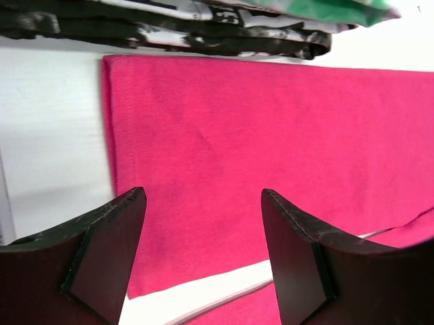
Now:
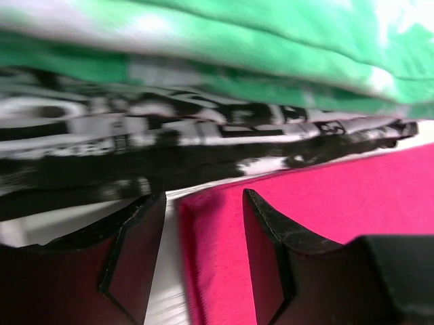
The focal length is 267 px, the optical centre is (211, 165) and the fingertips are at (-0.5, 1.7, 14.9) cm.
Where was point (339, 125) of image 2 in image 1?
[236, 16]
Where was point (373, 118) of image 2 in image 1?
[276, 16]
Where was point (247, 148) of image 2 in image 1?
[140, 13]
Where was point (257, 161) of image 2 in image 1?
[156, 30]
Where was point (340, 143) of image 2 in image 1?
[238, 33]
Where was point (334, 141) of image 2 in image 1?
[232, 30]
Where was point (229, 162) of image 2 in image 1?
[129, 24]
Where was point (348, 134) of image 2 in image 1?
[247, 27]
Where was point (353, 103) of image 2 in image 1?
out of view
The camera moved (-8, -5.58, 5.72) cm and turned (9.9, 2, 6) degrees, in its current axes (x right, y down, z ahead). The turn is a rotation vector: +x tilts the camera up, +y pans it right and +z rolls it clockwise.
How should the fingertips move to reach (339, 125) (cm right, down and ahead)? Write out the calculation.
Match in image 1: (236, 16)
Lens distortion: small
Corrected for the turn = (236, 16) rotated by (-9.9, -2, -6) degrees = (213, 71)
Parallax in x = 213 − 339 = -126 px
Pixels from centre = 213 − 211 = 2 px
Depth = (focal length × move right − pixels from centre × move ahead) / parallax = (267 × (-8) − 2 × 5.72) / (-126) = (-2136 − 11.44) / (-126) = -2147.44 / (-126) = 17.0 cm
Right of the camera = (x − centre x) × depth / focal length = (339 − 211) × 17.0 / 267 = 8.1 cm
Down from the camera = (y − centre y) × depth / focal length = (125 − 165) × 17.0 / 267 = -2.5 cm
Offset = (right, down, depth) − fingertips = (8.1, -2.5, 17.0) − (-0.5, 1.7, 14.9) = (8.6, -4.2, 2.1) cm
Is that point where the fingertips would close? no
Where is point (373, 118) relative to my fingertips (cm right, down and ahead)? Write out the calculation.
Match in image 1: (276, 16)
Lens distortion: small
Corrected for the turn = (276, 16) rotated by (-9.9, -2, -6) degrees = (249, 68)
Parallax in x = 249 − 373 = -124 px
Pixels from centre = 249 − 211 = 38 px
Depth = (focal length × move right − pixels from centre × move ahead) / parallax = (267 × (-8) − 38 × 5.72) / (-124) = (-2136 − 217.36) / (-124) = -2353.36 / (-124) = 19.0 cm
Right of the camera ≈ 11.7 cm
Down from the camera ≈ -3.4 cm
Offset = (right, down, depth) − fingertips = (11.7, -3.4, 19.0) − (-0.5, 1.7, 14.9) = (12.2, -5.1, 4.1) cm
Is that point where the fingertips would close? no
